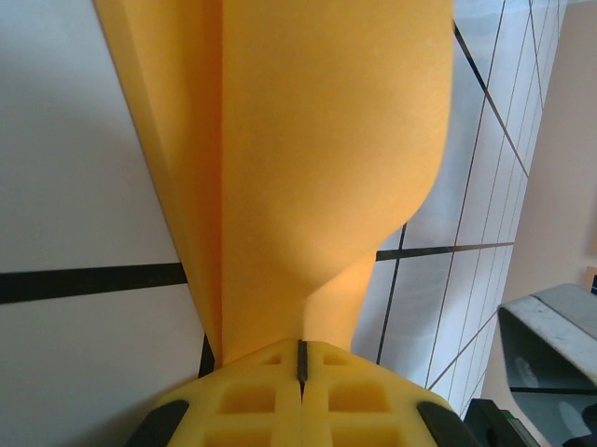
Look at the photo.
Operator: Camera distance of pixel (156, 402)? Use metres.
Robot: Pixel (156, 402) sits 0.066 m from the camera.
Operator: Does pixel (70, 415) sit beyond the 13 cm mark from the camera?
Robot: no
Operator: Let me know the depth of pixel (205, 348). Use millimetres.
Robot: Pixel (205, 348) lies at roughly 75 mm from the camera.
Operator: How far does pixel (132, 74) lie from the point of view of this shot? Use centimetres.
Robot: From where the picture was taken, pixel (132, 74) is about 5.2 cm away.
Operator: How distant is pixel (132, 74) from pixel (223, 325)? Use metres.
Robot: The estimated distance from pixel (132, 74) to pixel (223, 325) is 0.051 m.
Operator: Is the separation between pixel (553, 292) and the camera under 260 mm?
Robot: yes
